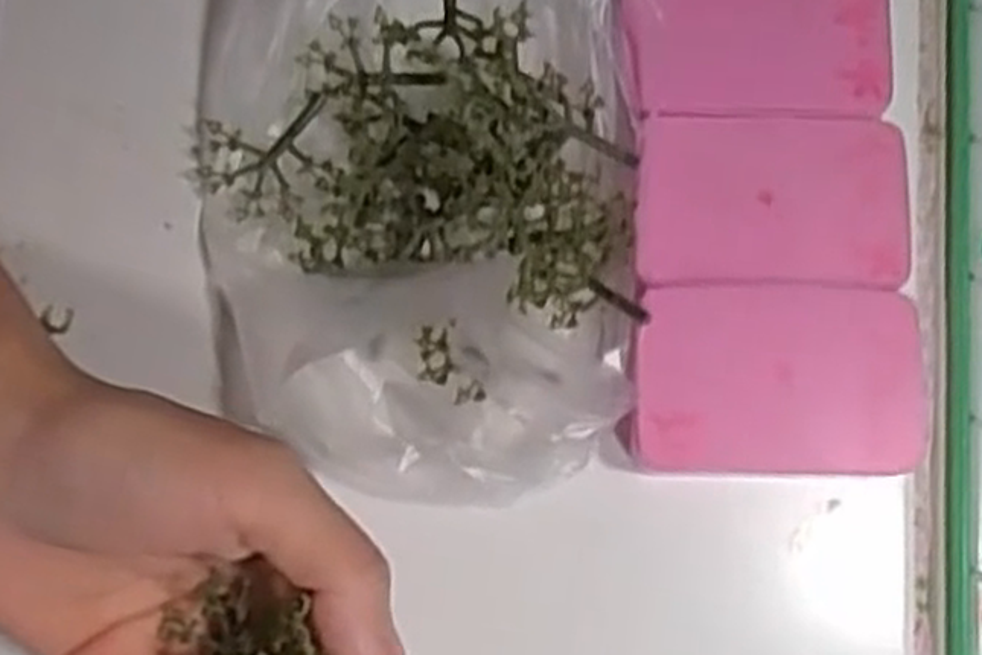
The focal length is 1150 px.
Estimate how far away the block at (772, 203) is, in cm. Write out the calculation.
Edge pixels: (637, 203), (908, 206)
Physical size ~ 7.0 cm
Apparent size = sqrt((908 - 637)**2 + (206 - 203)**2) = 271 px
Depth = focal length * physical size / apparent size = 1150 * 7.0 / 271 = 29.7 cm
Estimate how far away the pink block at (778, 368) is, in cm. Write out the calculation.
Edge pixels: (633, 377), (925, 381)
Physical size ~ 7.3 cm
Apparent size = sqrt((925 - 633)**2 + (381 - 377)**2) = 292 px
Depth = focal length * physical size / apparent size = 1150 * 7.3 / 292 = 28.8 cm
